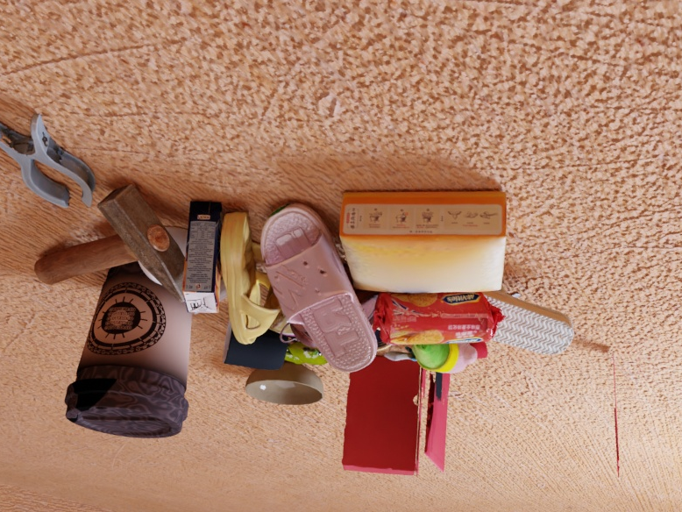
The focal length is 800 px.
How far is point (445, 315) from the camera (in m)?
1.043
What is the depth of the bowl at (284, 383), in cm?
154.9
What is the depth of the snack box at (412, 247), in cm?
99.7
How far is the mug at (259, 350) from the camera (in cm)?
134.1
